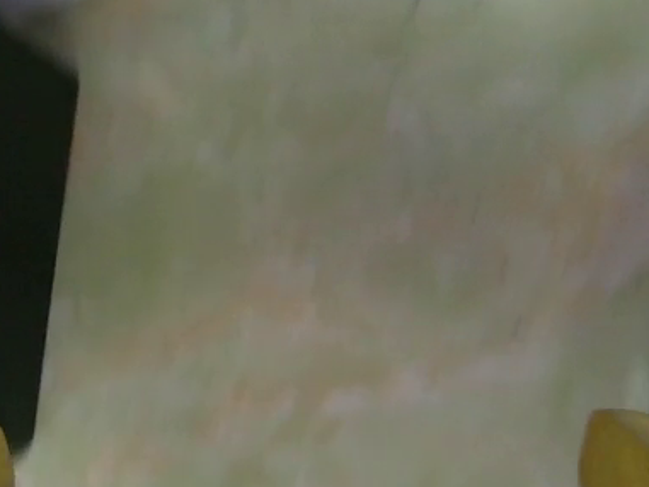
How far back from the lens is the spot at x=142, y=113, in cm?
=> 28.1 centimeters.
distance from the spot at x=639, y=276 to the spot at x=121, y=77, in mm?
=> 220 millimeters.
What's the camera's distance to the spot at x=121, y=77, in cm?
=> 28.9 centimeters.
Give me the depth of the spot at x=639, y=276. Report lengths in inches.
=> 8.2 inches.
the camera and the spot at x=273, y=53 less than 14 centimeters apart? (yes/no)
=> No.
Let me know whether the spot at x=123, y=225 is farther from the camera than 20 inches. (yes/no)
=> No.
